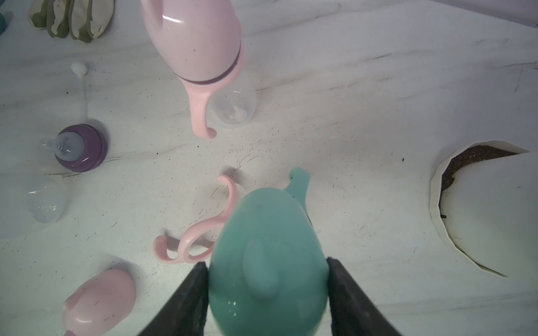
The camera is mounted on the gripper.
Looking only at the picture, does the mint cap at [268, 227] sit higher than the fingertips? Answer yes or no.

Yes

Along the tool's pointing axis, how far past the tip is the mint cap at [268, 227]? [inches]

About 0.2 in

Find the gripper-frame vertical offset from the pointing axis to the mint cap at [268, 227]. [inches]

Up 0.9 in

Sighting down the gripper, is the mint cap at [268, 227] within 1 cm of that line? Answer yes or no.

No

